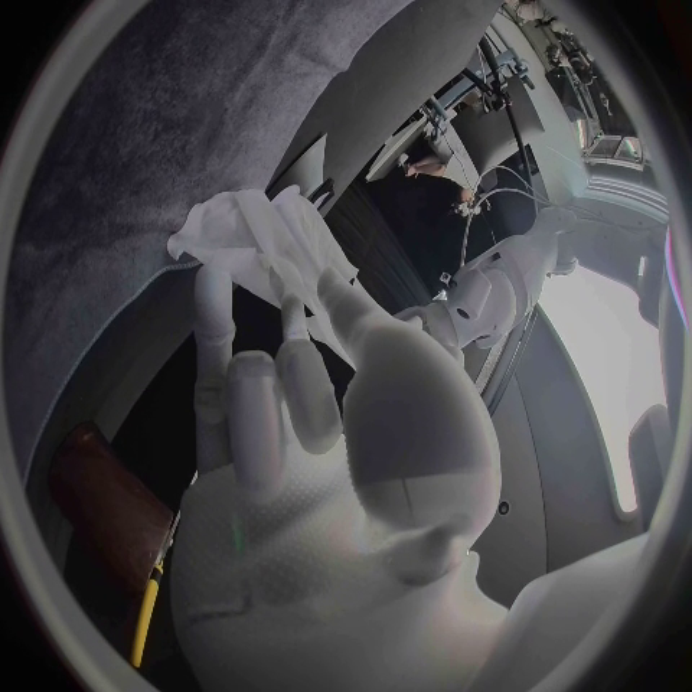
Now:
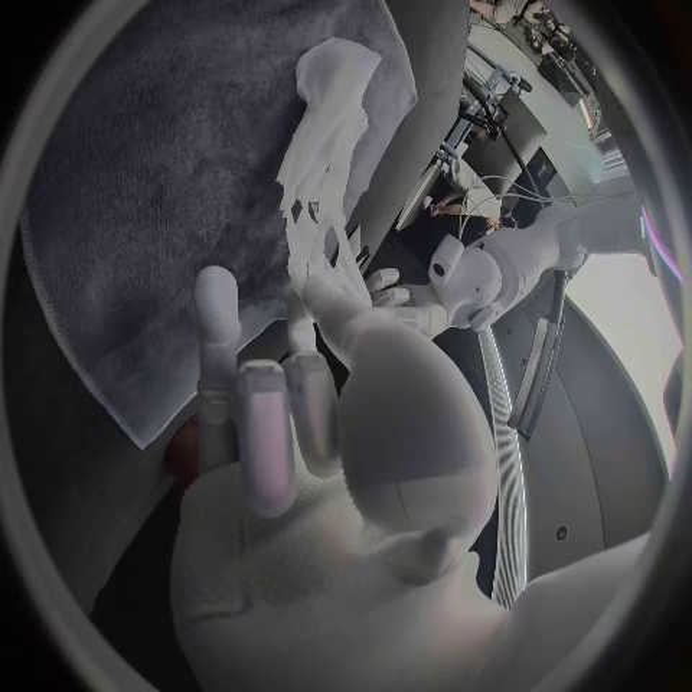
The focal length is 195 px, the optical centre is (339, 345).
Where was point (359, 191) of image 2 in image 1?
[336, 64]
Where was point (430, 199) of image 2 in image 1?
[406, 157]
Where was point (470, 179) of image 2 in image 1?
[454, 147]
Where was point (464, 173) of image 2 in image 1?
[449, 140]
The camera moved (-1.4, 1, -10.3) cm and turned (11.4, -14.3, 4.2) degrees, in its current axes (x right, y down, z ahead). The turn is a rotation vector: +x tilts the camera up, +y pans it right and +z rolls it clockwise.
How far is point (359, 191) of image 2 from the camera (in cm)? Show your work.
Same point in image 1: (336, 64)
Lens distortion: too large to triangulate
Depth by eye ≈ 22.0 cm
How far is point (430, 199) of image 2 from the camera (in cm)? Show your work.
Same point in image 1: (406, 157)
Lens distortion: too large to triangulate
Depth by eye ≈ 145.6 cm
